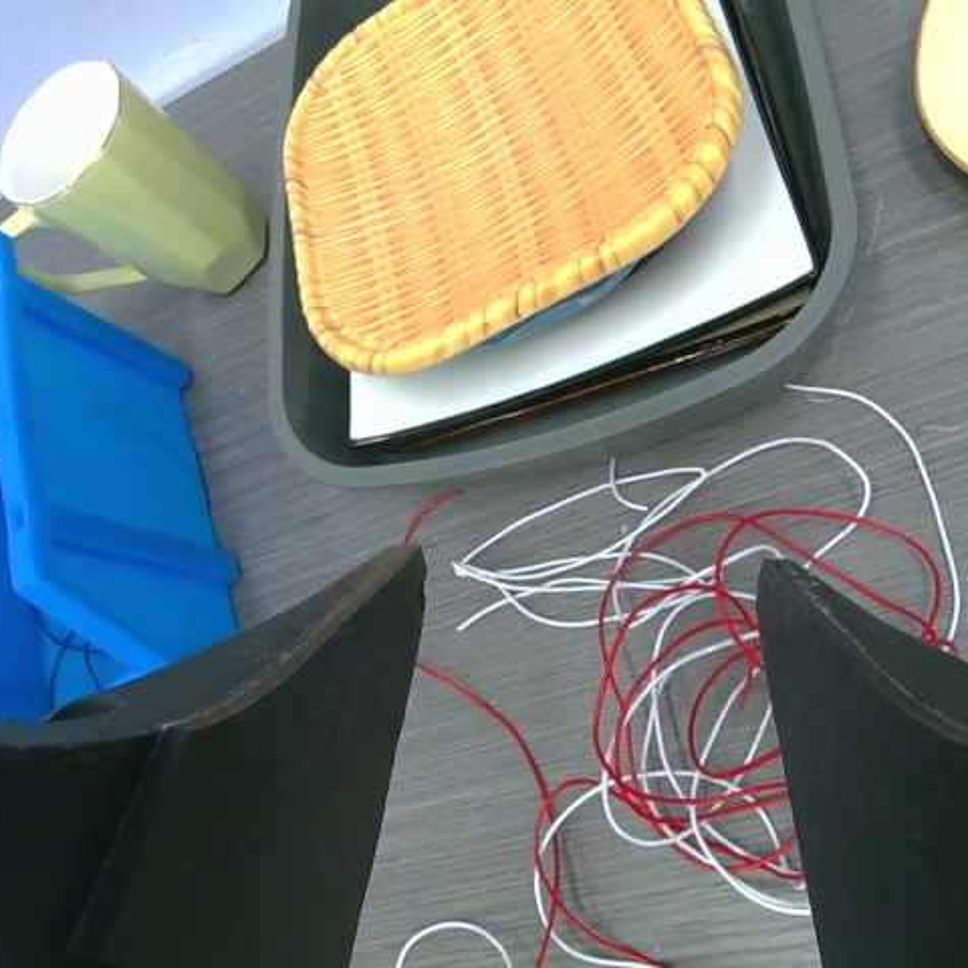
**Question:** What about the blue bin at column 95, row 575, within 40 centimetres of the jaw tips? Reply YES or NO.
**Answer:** YES

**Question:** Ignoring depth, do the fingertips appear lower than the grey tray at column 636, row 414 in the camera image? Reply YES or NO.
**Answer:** YES.

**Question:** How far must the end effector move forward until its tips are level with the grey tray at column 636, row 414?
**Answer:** Roughly 11.1 centimetres.

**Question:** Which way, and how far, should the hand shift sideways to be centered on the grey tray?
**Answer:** Approximately 1.4 centimetres to the right.

